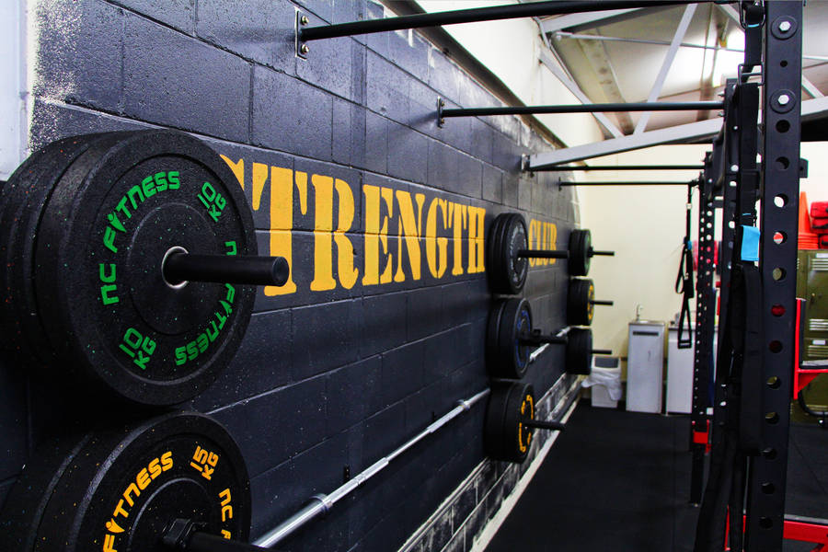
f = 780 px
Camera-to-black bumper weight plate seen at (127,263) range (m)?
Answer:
1.27 metres
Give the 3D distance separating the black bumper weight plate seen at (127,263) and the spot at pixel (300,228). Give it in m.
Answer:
0.55 metres
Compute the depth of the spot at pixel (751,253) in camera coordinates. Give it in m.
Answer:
1.72 metres
